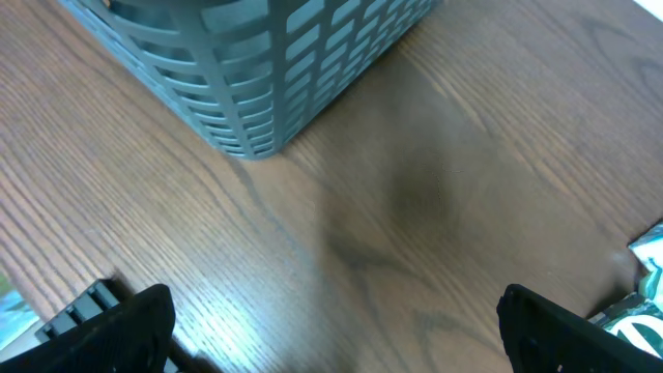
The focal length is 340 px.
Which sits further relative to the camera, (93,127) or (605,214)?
(605,214)

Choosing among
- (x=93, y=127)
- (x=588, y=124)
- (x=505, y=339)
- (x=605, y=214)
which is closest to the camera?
(x=505, y=339)

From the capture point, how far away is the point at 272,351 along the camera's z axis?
30.3cm

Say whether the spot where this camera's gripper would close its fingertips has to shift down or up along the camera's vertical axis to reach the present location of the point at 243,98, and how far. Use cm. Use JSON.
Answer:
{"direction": "up", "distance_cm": 8.3}

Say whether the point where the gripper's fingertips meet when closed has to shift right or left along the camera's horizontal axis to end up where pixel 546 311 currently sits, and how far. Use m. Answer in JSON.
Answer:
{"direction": "right", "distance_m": 0.049}

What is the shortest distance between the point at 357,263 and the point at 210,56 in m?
0.242

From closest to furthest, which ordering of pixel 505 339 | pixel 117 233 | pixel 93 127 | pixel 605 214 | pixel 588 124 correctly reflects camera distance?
1. pixel 505 339
2. pixel 117 233
3. pixel 93 127
4. pixel 605 214
5. pixel 588 124

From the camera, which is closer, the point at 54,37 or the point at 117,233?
the point at 117,233

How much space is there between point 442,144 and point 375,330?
21.1 centimetres

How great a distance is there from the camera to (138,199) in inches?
12.81

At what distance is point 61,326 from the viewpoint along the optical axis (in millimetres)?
275

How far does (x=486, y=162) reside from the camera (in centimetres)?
38.0

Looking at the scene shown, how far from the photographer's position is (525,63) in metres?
0.425

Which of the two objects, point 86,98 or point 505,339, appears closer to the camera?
point 505,339

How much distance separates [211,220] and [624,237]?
448mm

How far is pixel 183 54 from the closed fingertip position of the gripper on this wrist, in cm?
12.4

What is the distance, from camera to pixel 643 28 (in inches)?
18.32

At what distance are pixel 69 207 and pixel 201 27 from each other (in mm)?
287

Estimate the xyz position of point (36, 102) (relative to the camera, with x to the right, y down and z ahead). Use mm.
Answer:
(-303, -87, 339)

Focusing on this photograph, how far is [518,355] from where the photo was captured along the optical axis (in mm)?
85

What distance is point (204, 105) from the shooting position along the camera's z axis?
0.195 metres

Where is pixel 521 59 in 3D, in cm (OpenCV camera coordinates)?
(23.9, -16.3, 42.6)

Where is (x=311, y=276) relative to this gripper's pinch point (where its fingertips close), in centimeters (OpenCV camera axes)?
(-2.1, 5.2, 22.9)

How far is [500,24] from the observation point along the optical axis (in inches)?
17.24

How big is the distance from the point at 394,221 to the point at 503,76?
0.238m

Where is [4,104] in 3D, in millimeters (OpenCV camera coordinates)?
(-331, -83, 335)

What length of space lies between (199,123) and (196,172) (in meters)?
0.105
